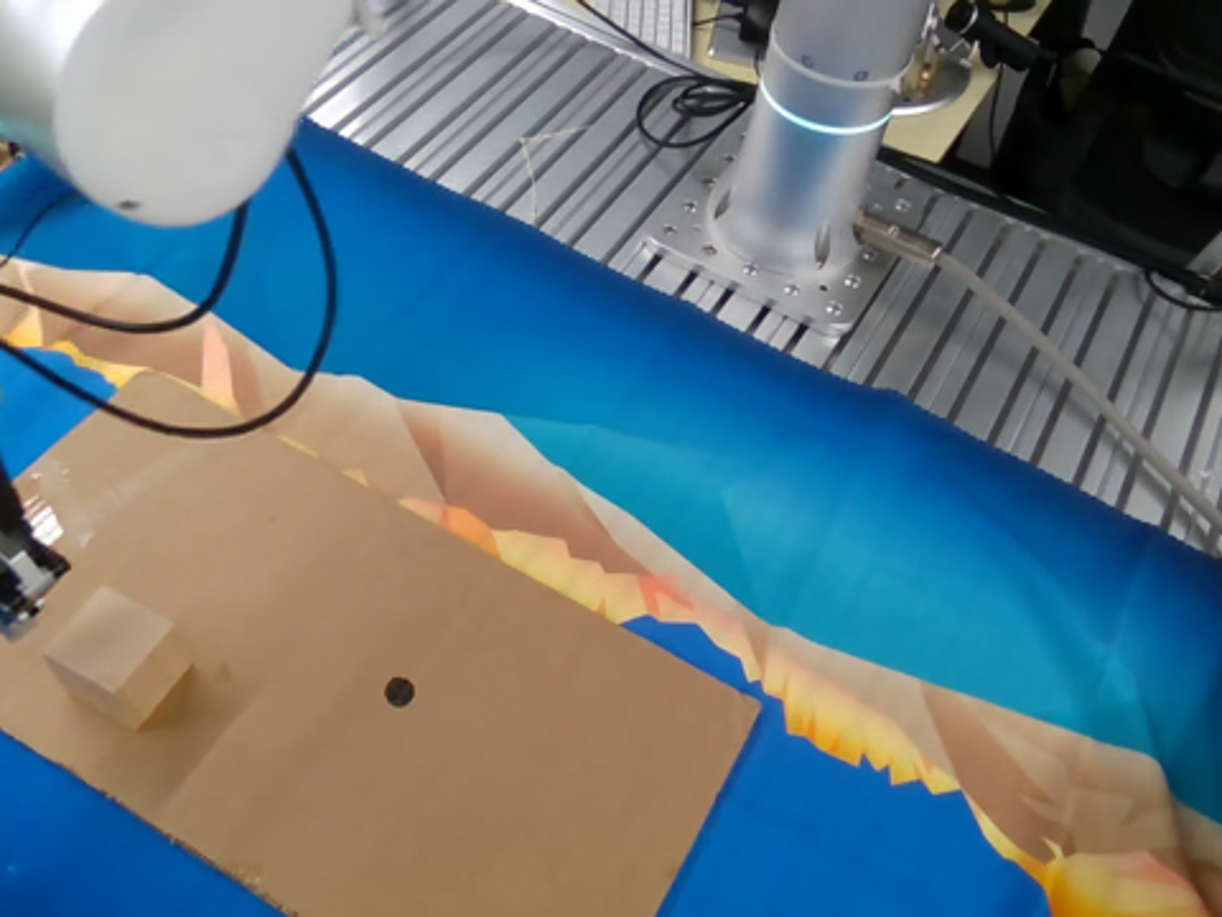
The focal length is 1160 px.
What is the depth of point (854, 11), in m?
0.93
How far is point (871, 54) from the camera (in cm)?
95.7
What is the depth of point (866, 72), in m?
0.97
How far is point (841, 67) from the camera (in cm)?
96.8
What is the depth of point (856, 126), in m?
1.01
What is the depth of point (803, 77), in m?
0.99
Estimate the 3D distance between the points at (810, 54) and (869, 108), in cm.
7.3
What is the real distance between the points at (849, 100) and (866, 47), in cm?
5.2
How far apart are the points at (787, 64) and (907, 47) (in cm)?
10.0
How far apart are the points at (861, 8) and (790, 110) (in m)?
0.12
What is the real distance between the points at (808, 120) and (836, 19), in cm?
9.8
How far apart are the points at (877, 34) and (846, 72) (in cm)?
4.0
